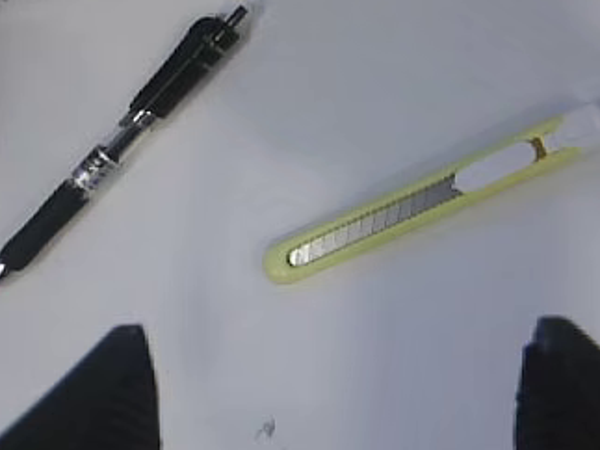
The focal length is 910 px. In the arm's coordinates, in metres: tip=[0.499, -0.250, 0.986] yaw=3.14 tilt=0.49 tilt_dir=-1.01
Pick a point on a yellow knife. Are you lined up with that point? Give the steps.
Yellow knife: at (444, 192)
Going straight down, the gripper lands at: (476, 219)
Error right in the image ≈ -0.010 m
Error up in the image ≈ 0.010 m
Image right, in the arm's axes = (cos(yaw), sin(yaw)) = (cos(3.14), sin(3.14)) = (-1.000, 0.002)
Image up, in the arm's axes = (-sin(yaw), cos(yaw)) = (-0.002, -1.000)
Move = error right × image right + error up × image up = -0.010 × (-1.000, 0.002) + 0.010 × (-0.002, -1.000) = (0.010, -0.010) m
New position = tip + move = (0.499, -0.250) + (0.010, -0.010) = (0.509, -0.260) m
Distance to move = √(0.010² + (-0.010)²) = 0.014 m
Lined up (within 0.02 m)? 0.014 < 0.02, so yes
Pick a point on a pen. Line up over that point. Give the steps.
Pen: at (114, 145)
Going straight down, the gripper lands at: (476, 219)
Error right in the image ≈ -0.133 m
Error up in the image ≈ 0.026 m
Image right, in the arm's axes = (cos(yaw), sin(yaw)) = (cos(3.14), sin(3.14)) = (-1.000, 0.002)
Image up, in the arm's axes = (-sin(yaw), cos(yaw)) = (-0.002, -1.000)
Move = error right × image right + error up × image up = -0.133 × (-1.000, 0.002) + 0.026 × (-0.002, -1.000) = (0.133, -0.026) m
New position = tip + move = (0.499, -0.250) + (0.133, -0.026) = (0.632, -0.276) m
Distance to move = √(0.133² + (-0.026)²) = 0.136 m
Lined up before moving (within 0.02 m)? 0.136 ≥ 0.02, so no
